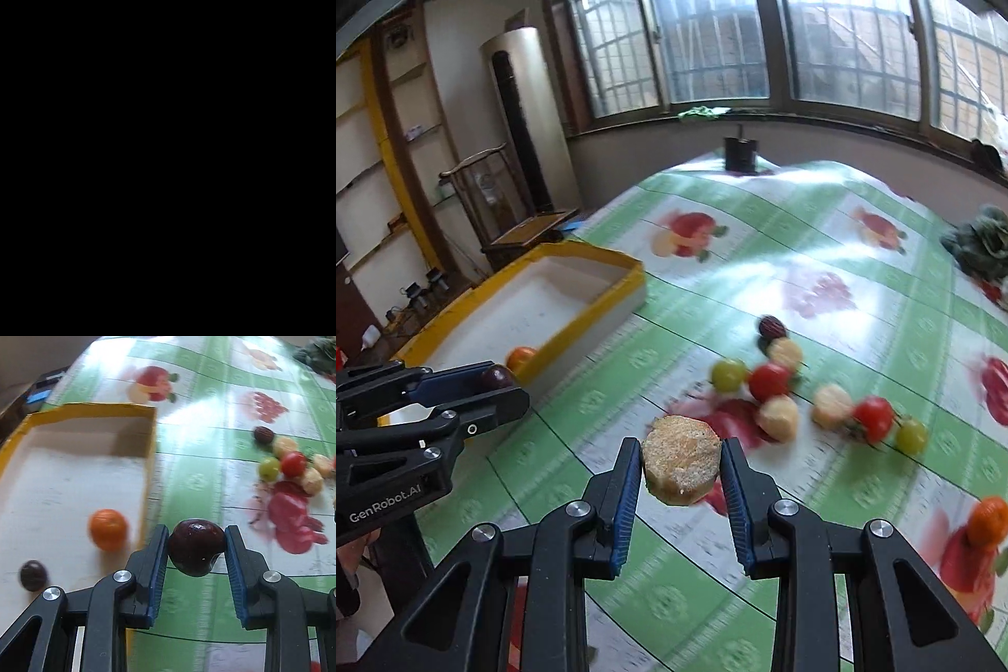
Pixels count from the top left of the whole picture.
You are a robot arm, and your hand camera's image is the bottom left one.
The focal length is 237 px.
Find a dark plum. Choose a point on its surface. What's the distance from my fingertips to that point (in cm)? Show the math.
Where the fingertips would meet: at (194, 538), depth: about 13.1 cm
Dark plum: at (196, 547), depth: about 10.5 cm
Forward = object depth - fingertip depth = 10.5 - 13.1 = -2.6 cm
Right of the fingertips: about 0.1 cm
Down from the fingertips: about -0.2 cm
Distance = sqrt(forward^2 + right^2 + down^2) = sqrt((-2.6)^2 + 0.1^2 + (-0.2)^2) = 2.6 cm
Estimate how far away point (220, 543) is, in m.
0.109
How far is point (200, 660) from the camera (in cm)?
13.5
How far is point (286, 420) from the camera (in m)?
0.330
